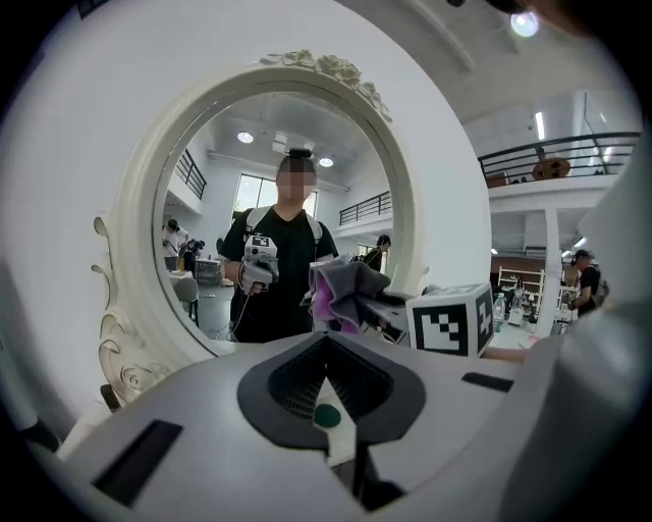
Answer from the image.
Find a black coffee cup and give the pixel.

I can't find the black coffee cup in this picture.

For the log: distance between pixel (208, 352) and pixel (442, 281)? Answer in centimeters.

Roughly 55.2 centimetres in a straight line.

Locate the cloth and estimate the distance from the camera (centimeters).

(346, 290), 23.5 centimetres

